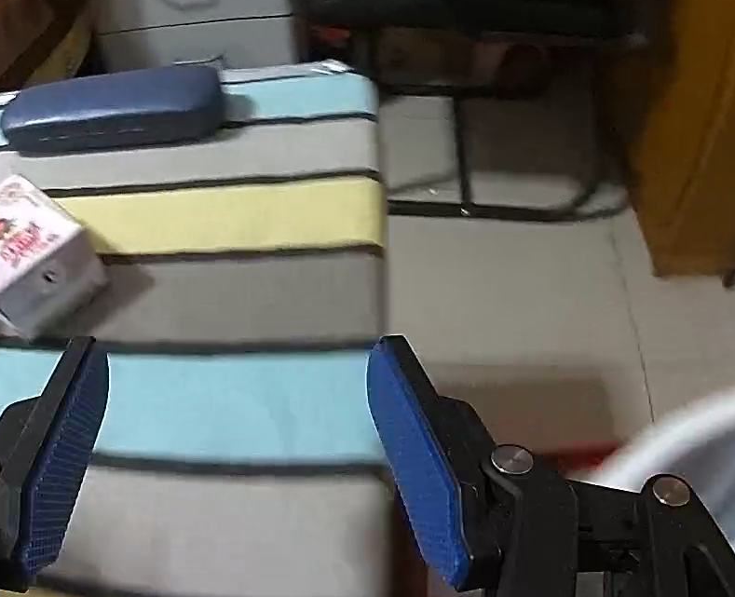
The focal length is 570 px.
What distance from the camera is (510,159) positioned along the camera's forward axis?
1.05 meters

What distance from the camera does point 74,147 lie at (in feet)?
0.98

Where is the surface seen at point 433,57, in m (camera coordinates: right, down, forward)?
(0.165, -0.522, 1.191)

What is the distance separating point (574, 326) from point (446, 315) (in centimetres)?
19.7

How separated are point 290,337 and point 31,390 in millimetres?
109

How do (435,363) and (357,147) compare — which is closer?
(357,147)

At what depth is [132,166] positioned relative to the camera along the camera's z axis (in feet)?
0.96

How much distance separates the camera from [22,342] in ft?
0.71

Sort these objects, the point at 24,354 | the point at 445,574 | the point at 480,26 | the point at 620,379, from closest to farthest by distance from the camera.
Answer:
1. the point at 445,574
2. the point at 24,354
3. the point at 480,26
4. the point at 620,379

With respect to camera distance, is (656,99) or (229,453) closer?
(229,453)

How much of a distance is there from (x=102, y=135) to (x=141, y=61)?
30.26 inches

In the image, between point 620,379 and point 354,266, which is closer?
point 354,266

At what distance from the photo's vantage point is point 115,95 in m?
0.29

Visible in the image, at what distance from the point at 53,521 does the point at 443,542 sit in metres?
0.06

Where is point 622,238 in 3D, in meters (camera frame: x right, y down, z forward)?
(0.446, -0.084, 0.919)

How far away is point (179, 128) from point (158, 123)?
0.01 m

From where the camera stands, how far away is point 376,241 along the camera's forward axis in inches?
10.11

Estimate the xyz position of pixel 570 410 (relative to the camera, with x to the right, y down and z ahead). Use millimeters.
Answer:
(281, 156, 741)

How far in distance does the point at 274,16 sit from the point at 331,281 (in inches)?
31.76

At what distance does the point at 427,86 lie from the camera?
1.17 meters

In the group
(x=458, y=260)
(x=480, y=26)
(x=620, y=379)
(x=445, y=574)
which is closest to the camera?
(x=445, y=574)

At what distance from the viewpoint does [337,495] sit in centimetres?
18.5

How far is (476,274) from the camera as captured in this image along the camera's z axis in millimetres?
886
